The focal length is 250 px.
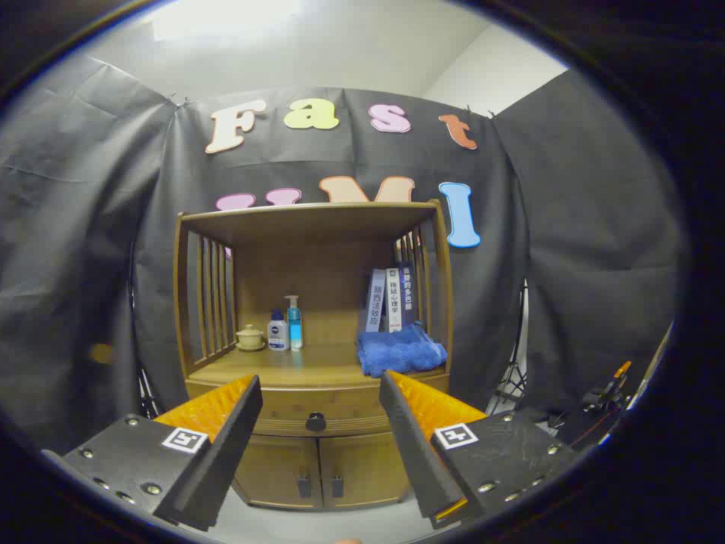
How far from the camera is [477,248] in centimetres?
97.4

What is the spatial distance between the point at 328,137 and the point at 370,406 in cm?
109.1

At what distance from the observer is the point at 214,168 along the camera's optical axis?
0.80 metres

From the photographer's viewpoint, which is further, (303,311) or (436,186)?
(436,186)

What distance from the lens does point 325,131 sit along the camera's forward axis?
0.91 metres

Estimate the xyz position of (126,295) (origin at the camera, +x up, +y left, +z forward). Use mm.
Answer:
(-78, 737, 513)

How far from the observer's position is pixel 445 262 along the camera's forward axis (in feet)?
1.59

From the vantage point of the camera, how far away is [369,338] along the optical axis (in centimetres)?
53.9

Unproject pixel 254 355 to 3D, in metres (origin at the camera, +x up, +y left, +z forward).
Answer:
(-0.259, 0.286, 0.585)

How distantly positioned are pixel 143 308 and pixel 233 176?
664mm

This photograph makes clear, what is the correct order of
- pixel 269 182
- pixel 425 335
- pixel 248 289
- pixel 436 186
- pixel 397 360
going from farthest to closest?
pixel 436 186, pixel 269 182, pixel 248 289, pixel 425 335, pixel 397 360

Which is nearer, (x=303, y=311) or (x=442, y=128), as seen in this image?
(x=303, y=311)

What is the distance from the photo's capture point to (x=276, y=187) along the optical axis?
84.9 centimetres

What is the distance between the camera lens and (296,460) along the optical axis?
0.33 metres

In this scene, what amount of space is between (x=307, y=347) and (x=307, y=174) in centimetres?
72.2

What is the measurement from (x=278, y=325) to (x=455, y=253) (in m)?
0.73

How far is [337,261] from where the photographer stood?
803 millimetres

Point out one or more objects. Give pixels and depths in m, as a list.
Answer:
- blue pump dispenser (294, 323): 0.681 m
- folded blue towel (400, 350): 0.460 m
- small lidded cup (250, 337): 0.624 m
